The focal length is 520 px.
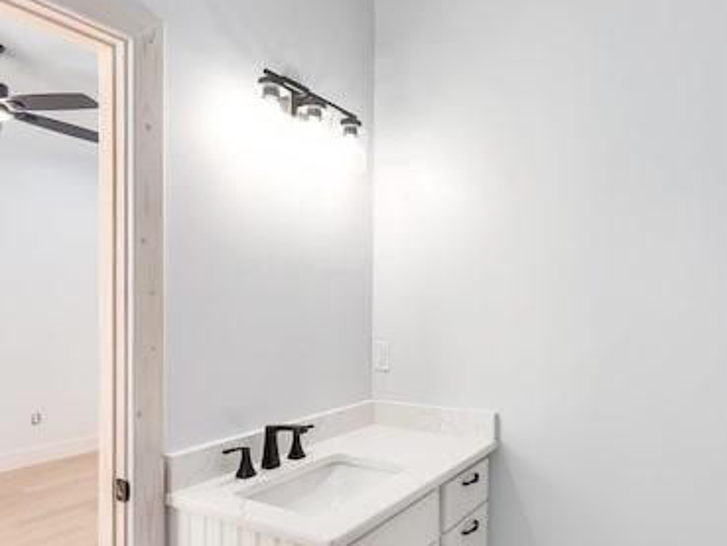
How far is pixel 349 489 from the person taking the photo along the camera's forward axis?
1.74m

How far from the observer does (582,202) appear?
1.72 meters

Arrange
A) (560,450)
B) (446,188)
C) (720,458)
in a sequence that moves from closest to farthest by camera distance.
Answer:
1. (720,458)
2. (560,450)
3. (446,188)

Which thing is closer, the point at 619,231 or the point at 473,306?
the point at 619,231

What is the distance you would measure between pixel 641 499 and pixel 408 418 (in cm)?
90

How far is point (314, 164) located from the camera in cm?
199

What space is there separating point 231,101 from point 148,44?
10.7 inches

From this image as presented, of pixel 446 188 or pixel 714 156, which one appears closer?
pixel 714 156

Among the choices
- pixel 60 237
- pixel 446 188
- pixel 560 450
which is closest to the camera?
pixel 560 450

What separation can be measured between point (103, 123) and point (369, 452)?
1258mm

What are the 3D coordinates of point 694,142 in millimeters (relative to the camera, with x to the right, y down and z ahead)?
(1033, -404, 1515)

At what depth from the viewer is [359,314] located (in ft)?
7.11

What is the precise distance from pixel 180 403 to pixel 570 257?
1305mm

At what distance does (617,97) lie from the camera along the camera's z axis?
1.67 metres

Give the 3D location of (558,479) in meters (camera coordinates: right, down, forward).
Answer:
(0.69, 0.73, 1.71)

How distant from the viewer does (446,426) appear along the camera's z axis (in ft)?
6.45

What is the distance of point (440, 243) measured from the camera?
2.04m

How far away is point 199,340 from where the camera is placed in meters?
1.60

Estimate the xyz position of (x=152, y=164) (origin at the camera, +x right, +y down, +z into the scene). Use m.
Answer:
(-0.54, -0.28, 1.51)

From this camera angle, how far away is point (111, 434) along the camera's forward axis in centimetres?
147

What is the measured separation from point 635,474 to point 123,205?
1.71m

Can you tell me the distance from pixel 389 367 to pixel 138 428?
1.00 m
